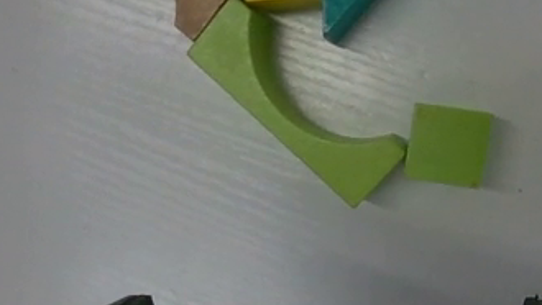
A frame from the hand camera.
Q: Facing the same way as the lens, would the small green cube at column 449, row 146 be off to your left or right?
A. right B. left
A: A
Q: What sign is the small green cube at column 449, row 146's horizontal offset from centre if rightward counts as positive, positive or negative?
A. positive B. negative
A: A
